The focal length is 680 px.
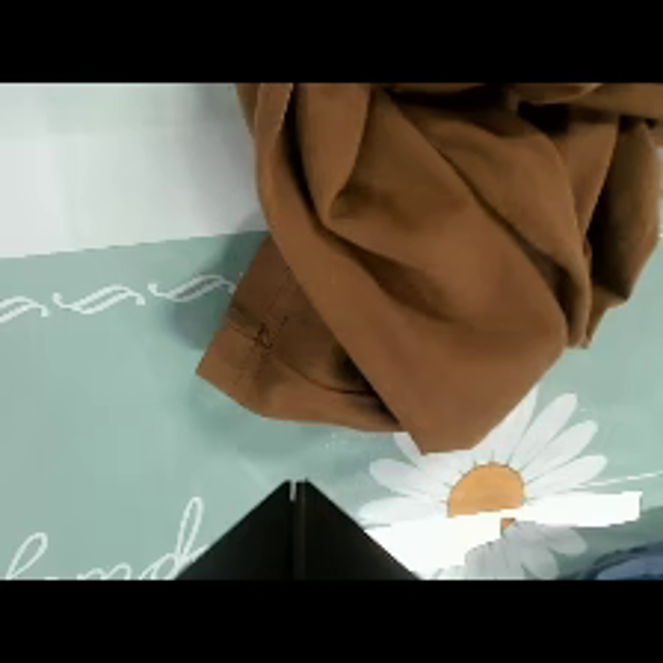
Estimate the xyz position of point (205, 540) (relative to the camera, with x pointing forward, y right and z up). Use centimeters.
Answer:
(30.6, -3.7, -7.8)

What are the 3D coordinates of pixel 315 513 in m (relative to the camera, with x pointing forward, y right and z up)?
(0.168, 0.007, -0.036)

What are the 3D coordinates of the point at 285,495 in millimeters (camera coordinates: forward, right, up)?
(181, -1, -34)

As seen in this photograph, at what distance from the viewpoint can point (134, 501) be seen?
11.55 inches

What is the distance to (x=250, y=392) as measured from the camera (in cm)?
26.9

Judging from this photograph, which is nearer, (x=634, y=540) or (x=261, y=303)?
(x=261, y=303)

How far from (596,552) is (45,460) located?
278 millimetres

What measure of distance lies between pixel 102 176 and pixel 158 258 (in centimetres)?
3.7

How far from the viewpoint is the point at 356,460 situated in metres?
0.309

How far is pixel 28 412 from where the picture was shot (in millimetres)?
273

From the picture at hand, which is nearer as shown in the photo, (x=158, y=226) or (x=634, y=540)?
(x=158, y=226)

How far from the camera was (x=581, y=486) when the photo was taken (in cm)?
34.2

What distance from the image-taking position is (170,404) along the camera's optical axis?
28.2 cm

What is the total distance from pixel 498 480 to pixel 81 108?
0.246 meters

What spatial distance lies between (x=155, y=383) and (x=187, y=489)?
5.1 centimetres

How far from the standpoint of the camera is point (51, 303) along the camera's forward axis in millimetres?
261

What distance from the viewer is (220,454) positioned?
0.963ft

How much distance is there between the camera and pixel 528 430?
0.325m

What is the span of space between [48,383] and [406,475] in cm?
16.4

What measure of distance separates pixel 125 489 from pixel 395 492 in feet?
0.404
